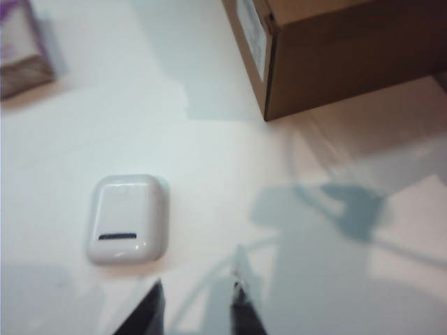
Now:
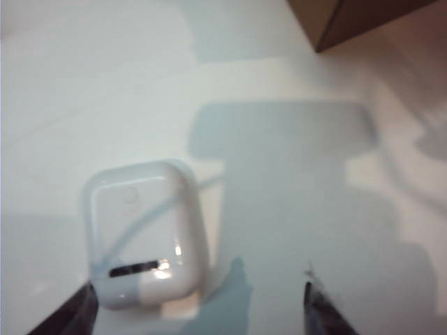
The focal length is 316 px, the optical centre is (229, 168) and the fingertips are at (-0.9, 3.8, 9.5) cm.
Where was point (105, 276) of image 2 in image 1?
[95, 238]
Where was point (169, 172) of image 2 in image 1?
[151, 181]
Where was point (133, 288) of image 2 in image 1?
[111, 249]
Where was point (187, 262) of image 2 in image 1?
[150, 239]
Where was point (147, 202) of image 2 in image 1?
[132, 197]
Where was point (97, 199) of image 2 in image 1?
[103, 192]
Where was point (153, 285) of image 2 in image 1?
[123, 249]
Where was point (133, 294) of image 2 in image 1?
[110, 252]
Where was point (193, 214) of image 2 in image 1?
[160, 209]
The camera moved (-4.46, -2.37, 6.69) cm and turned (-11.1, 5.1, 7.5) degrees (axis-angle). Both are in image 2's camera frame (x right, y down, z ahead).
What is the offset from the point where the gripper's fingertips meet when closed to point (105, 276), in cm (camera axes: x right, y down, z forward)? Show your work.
Match in image 1: (95, 238)
Lens distortion: small
Without the rotation = (95, 238) rotated by (11.1, -5.1, -7.5) degrees = (72, 196)
Shift in y = 196 - 276 = -80 px
Pixels from centre = 196 - 168 = 28 px
Depth = (focal length * move down - pixels from centre * move ahead) / shift = (316 * (-2.37) - 28 * 6.69) / (-80) = (-748.92 - 187.32) / (-80) = -936.24 / (-80) = 11.7 cm
Right of the camera = (x - centre x) * depth / focal length = (105 - 229) * 11.7 / 316 = -4.6 cm
Down from the camera = (y - centre y) * depth / focal length = (276 - 168) * 11.7 / 316 = 4.0 cm
From the fingertips = (right, down, depth) - fingertips = (-4.6, 4.0, 11.7) - (-0.9, 3.8, 9.5) = (-3.7, 0.2, 2.2) cm
Is that point where the fingertips would close? no
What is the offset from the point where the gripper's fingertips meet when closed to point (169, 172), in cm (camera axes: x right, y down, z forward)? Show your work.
Match in image 1: (151, 181)
Lens distortion: small
Without the rotation = (151, 181) rotated by (11.1, -5.1, -7.5) degrees = (118, 131)
Shift in x = 118 - 169 = -51 px
Pixels from centre = 118 - 229 = -111 px
Depth = (focal length * move right - pixels from centre * move ahead) / shift = (316 * (-4.46) - (-111) * 6.69) / (-51) = (-1409.36 - (-742.59)) / (-51) = -666.77 / (-51) = 13.1 cm
Right of the camera = (x - centre x) * depth / focal length = (169 - 229) * 13.1 / 316 = -2.5 cm
Down from the camera = (y - centre y) * depth / focal length = (172 - 168) * 13.1 / 316 = 0.2 cm
From the fingertips = (right, down, depth) - fingertips = (-2.5, 0.2, 13.1) - (-0.9, 3.8, 9.5) = (-1.6, -3.6, 3.6) cm
Is that point where the fingertips would close? no
